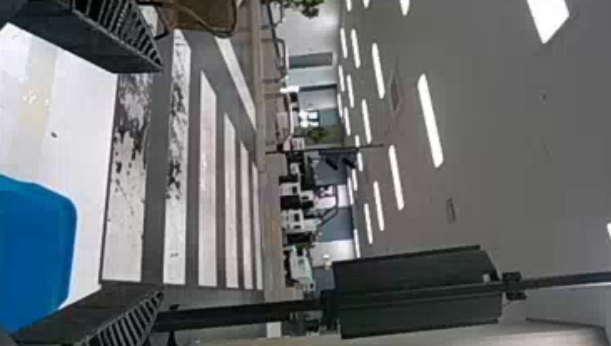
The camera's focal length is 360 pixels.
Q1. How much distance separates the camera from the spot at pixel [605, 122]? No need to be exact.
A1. 6 feet

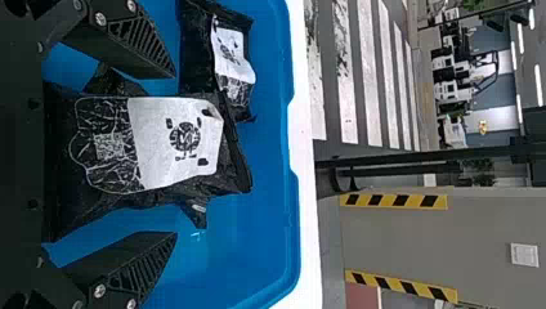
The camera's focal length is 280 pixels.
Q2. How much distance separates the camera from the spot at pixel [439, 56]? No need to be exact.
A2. 22 feet

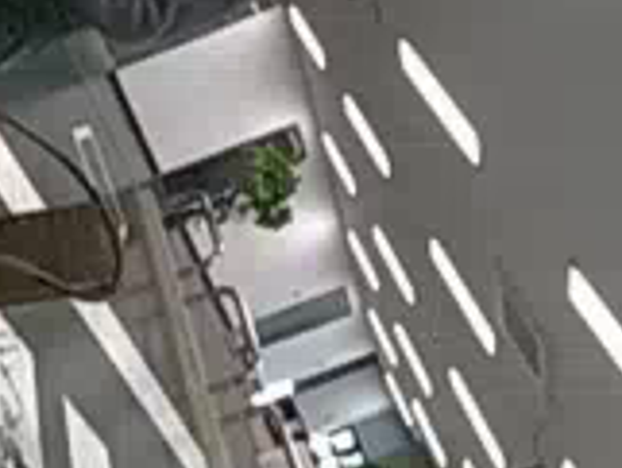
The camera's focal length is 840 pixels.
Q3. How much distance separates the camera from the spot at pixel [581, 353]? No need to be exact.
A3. 17 feet

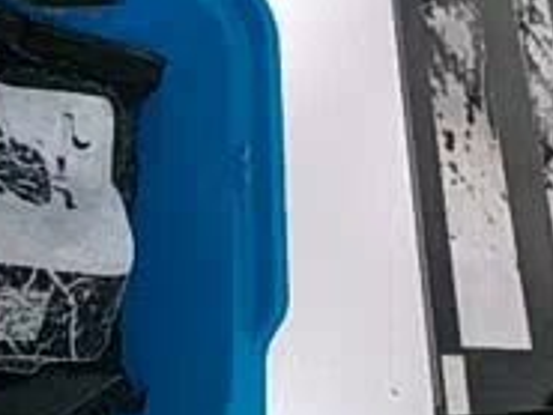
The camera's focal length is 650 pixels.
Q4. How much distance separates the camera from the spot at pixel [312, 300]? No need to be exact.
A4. 1 foot

